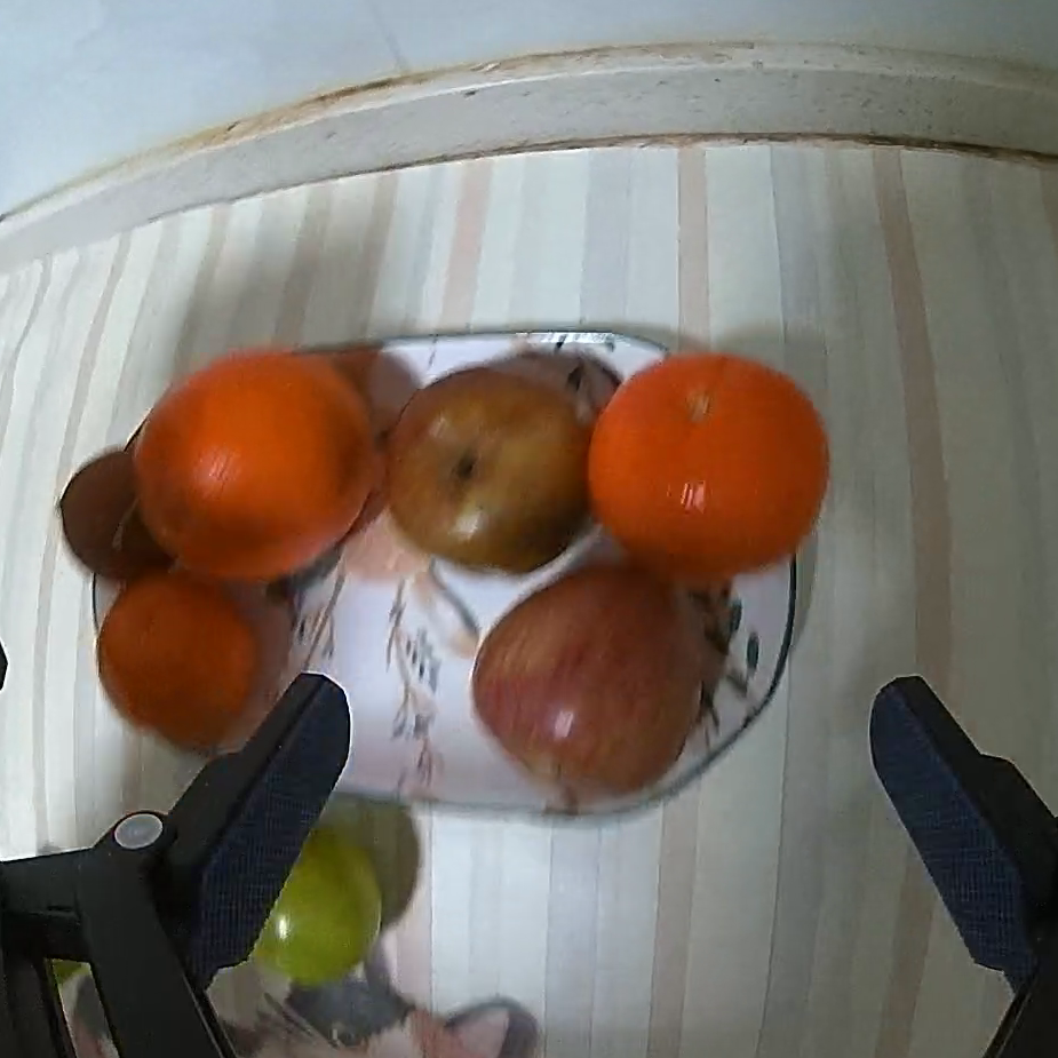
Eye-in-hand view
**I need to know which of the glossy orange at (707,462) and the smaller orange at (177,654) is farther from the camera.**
smaller orange

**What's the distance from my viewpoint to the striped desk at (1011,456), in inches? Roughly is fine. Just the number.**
9

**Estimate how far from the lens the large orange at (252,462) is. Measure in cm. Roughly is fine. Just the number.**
19

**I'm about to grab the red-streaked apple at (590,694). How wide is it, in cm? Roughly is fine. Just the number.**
6

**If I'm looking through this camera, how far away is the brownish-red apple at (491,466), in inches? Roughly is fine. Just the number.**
7

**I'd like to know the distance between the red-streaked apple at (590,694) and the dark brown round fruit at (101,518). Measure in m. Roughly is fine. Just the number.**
0.18

